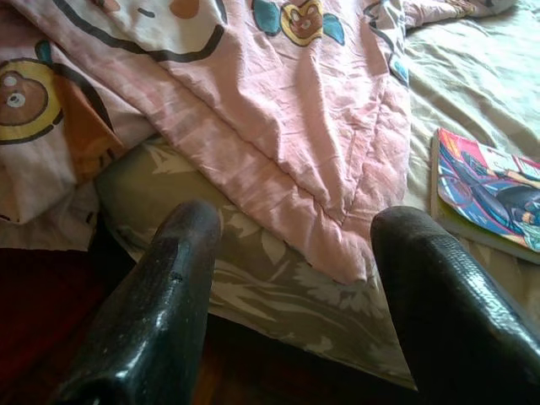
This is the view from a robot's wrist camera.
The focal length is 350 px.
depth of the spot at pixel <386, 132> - 39.0 centimetres
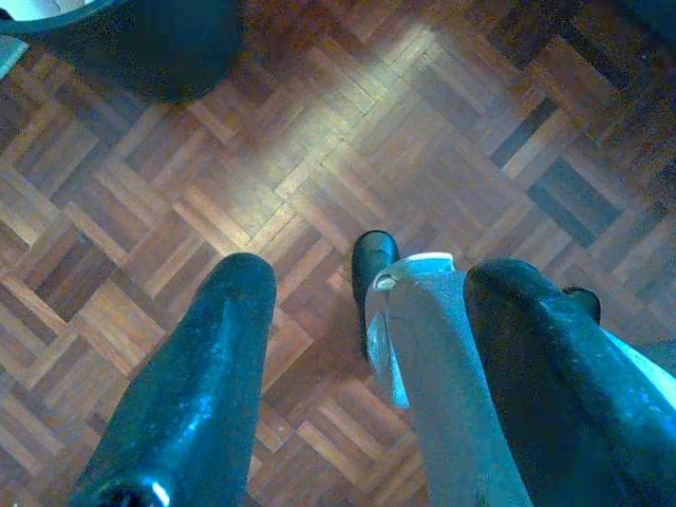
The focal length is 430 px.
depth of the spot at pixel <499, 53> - 63.2 centimetres
